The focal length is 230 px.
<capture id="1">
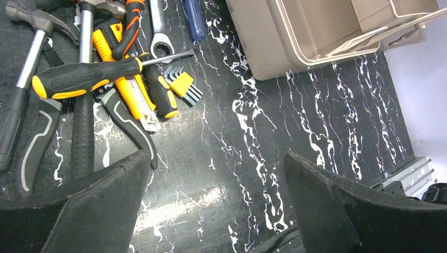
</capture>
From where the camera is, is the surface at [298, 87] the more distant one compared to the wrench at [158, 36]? Yes
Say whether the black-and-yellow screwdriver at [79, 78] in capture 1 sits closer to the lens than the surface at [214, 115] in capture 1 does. Yes
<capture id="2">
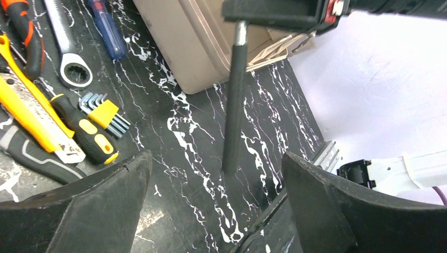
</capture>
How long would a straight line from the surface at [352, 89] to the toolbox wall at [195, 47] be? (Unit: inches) 23.3 inches or so.
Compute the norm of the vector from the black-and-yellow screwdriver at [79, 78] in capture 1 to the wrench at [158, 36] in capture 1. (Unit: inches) 5.0 inches or so.
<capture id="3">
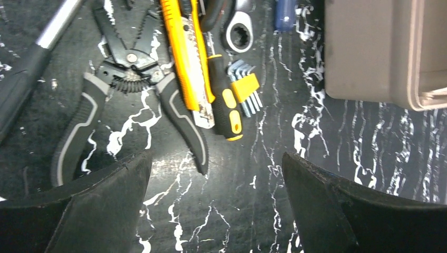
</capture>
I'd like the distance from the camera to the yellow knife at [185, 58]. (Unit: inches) It's about 7.9 inches away.
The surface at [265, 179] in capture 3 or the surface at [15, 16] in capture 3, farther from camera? The surface at [265, 179] in capture 3, it's more distant.
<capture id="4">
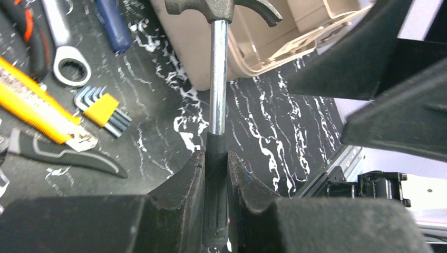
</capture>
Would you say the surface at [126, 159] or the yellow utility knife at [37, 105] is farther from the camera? I think the surface at [126, 159].
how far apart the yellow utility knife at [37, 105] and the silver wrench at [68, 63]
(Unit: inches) Approximately 2.2 inches.
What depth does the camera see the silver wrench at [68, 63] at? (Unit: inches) Roughly 9.0 inches.
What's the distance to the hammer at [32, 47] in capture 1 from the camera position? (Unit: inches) About 8.9 inches.
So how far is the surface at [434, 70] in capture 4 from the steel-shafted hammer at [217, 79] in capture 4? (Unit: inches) roughly 3.8 inches
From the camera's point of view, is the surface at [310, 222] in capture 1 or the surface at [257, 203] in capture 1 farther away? That's the surface at [257, 203] in capture 1.
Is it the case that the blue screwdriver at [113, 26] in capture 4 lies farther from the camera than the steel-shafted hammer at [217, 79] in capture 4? Yes
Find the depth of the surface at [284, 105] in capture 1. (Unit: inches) That's 15.8 inches.
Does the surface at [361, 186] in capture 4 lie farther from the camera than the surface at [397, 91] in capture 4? Yes
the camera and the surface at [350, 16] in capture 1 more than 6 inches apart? Yes
